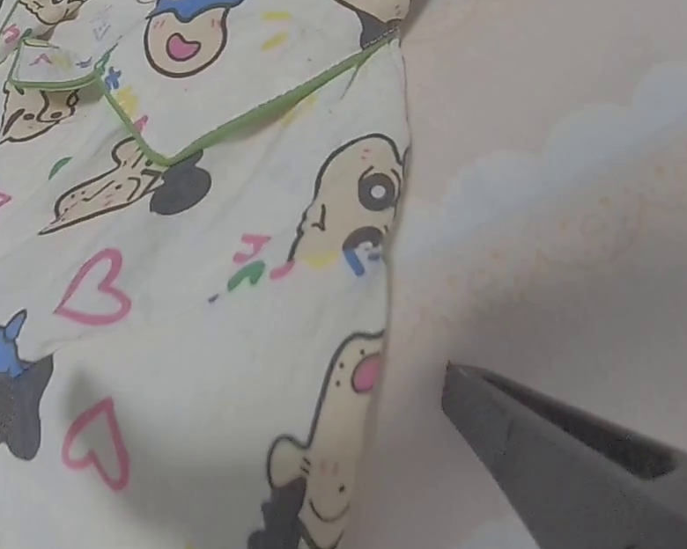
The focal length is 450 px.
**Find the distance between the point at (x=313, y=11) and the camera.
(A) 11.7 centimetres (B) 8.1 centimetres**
A

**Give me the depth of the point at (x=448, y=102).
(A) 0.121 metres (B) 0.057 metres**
A

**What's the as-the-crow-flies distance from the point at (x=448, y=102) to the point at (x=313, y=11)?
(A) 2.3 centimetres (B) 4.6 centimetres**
B

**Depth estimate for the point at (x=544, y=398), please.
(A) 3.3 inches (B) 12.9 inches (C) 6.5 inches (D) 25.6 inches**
A

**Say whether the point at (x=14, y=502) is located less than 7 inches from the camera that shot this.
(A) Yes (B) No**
A

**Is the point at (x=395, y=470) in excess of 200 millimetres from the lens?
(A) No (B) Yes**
A

